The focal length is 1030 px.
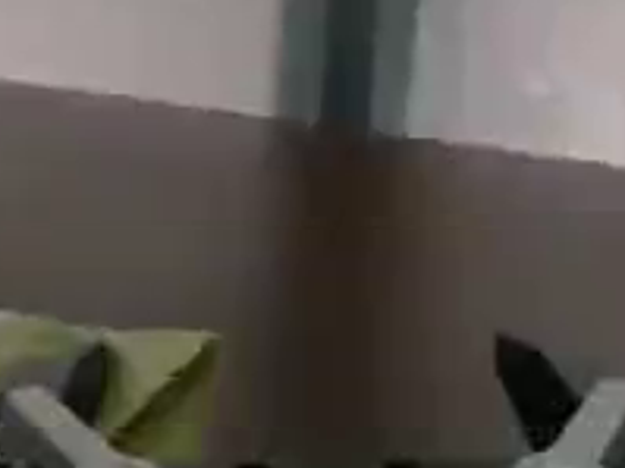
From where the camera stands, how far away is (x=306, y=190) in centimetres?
45.7

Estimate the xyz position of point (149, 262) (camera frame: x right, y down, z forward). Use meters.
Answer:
(-0.058, 0.009, 0.361)

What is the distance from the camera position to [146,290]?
0.341 meters

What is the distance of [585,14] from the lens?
0.572 m

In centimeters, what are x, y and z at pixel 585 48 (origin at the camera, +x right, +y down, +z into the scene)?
(15.4, -10.5, 57.8)

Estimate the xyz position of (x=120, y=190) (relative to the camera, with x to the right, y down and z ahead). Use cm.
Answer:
(-8.0, -1.9, 42.2)

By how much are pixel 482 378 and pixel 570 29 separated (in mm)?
318

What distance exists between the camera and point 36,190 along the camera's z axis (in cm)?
40.4

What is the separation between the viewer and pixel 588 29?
574mm

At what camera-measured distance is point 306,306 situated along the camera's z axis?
1.137 ft

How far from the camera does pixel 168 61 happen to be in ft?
2.031

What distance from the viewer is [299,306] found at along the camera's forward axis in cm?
34.6

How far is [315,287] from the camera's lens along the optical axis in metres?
0.365
